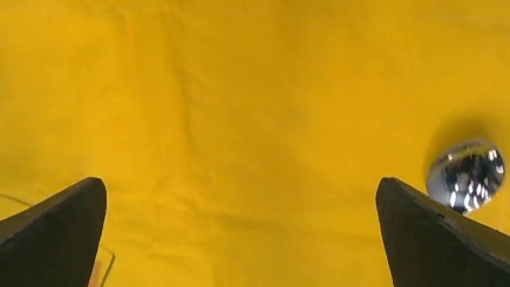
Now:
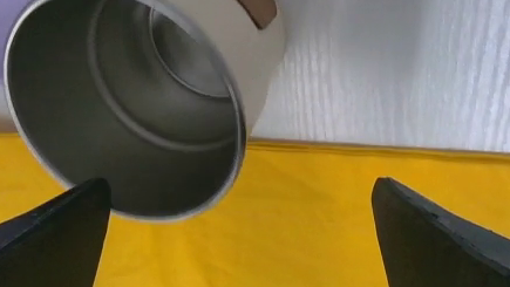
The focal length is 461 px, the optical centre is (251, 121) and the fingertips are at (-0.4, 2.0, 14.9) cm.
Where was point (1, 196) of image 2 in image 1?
[1, 13]
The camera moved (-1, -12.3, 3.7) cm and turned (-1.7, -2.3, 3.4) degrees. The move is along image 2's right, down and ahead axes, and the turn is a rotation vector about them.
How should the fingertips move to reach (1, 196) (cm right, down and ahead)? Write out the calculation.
Same point in image 1: (1, 13)
Lens distortion: small
With the camera's turn undone = (1, 13) rotated by (1.7, 2.3, -3.4) degrees = (17, 15)
Disparity in y = 15 - 196 = -181 px
Pixels from centre = 15 - 121 = -106 px
Depth = (focal length * move down - pixels from centre * move ahead) / disparity = (461 * (-12.3) - (-106) * 3.7) / (-181) = (-5670.3 - (-392.2)) / (-181) = -5278.1 / (-181) = 29.2 cm
Right of the camera ≈ -16.0 cm
Down from the camera ≈ 4.8 cm
From the fingertips = (right, down, depth) - fingertips = (-16.0, 4.8, 29.2) - (-0.4, 2.0, 14.9) = (-15.6, 2.8, 14.3) cm
Between the fingers? no
